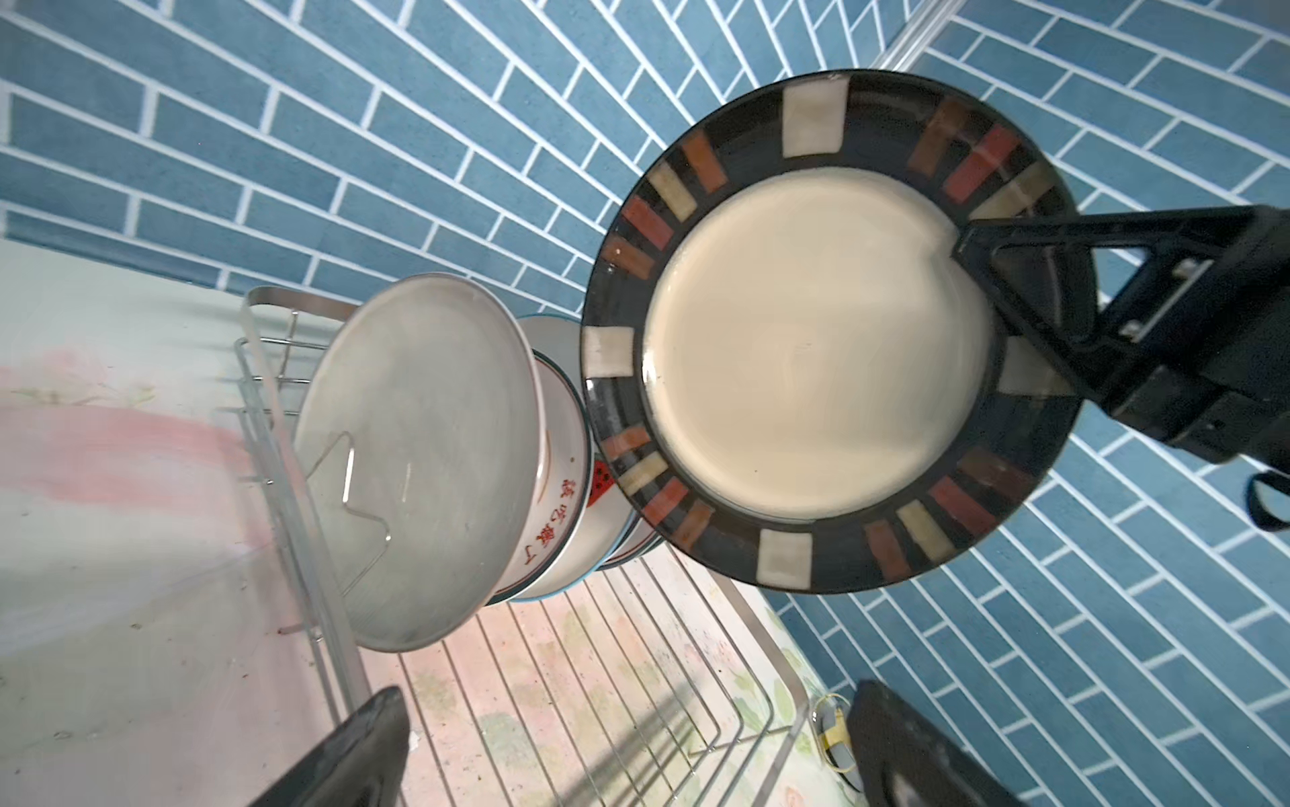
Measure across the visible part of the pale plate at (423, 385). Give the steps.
Real span ≈ 19.9 cm
Edges: (380, 292), (478, 608)
Apparent span = √((478 − 380)² + (608 − 292)²) = 331 px
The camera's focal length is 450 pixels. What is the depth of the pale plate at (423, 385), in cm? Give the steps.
Distance = focal length × real span ÷ apparent span = 450 × 19.9 ÷ 331 = 27.1 cm
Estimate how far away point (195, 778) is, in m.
0.212
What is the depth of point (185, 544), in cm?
27.1
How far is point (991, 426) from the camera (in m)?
0.190
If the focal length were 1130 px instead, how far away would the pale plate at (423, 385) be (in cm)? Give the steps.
Distance = focal length × real span ÷ apparent span = 1130 × 19.9 ÷ 331 = 67.9 cm
